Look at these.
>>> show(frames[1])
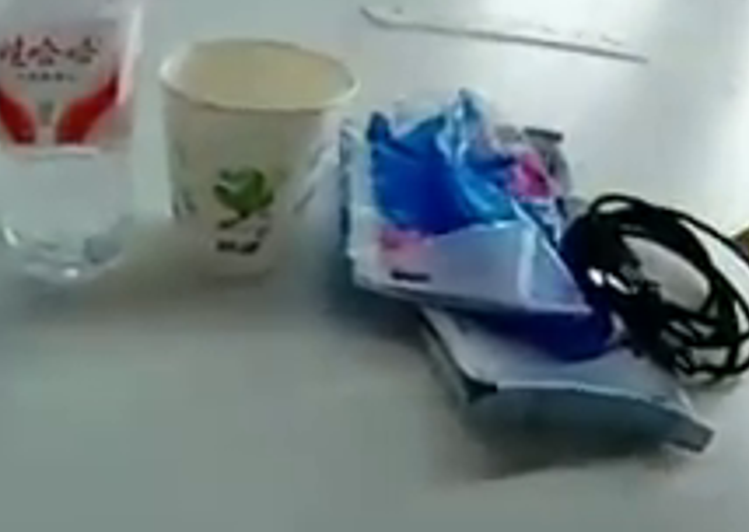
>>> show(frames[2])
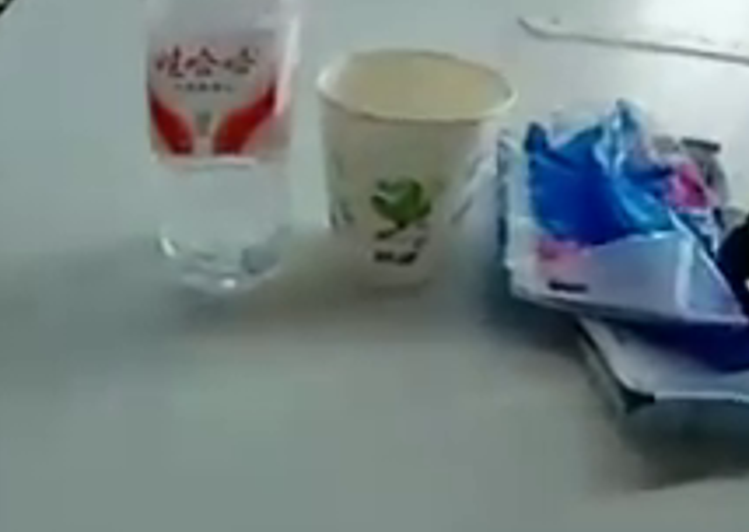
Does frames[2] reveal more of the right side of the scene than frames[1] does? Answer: no
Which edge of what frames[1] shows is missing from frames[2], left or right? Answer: right
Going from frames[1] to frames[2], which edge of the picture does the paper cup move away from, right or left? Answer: left
